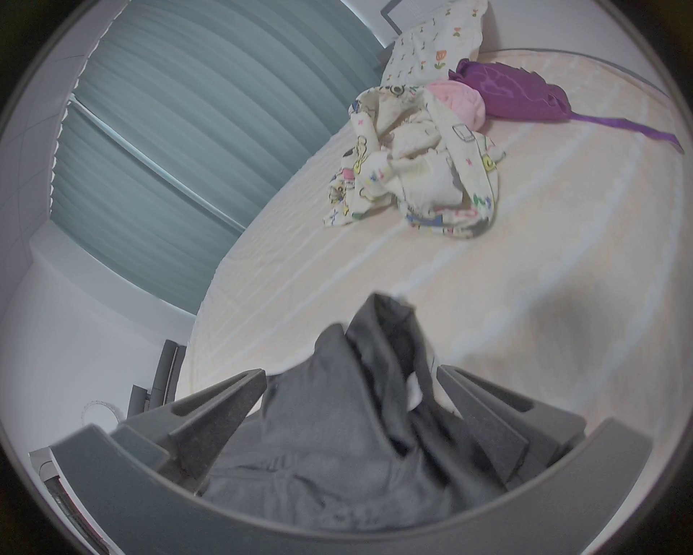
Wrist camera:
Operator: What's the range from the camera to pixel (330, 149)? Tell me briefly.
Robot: Looks like 75.9 cm.
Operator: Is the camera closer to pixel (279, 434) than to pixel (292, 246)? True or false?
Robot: True
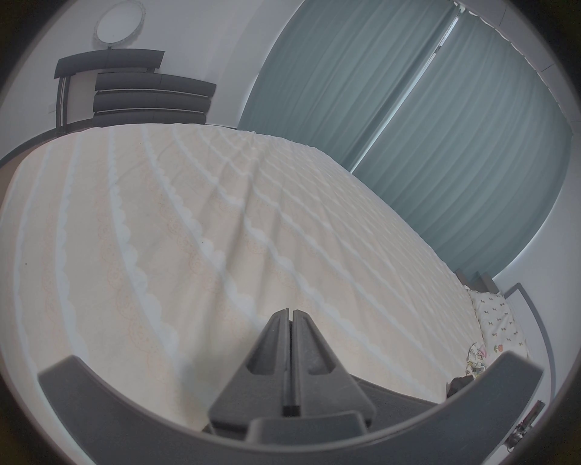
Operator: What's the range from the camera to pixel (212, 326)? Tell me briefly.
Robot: Looks like 11.0 cm.
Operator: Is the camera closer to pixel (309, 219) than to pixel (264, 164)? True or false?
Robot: True
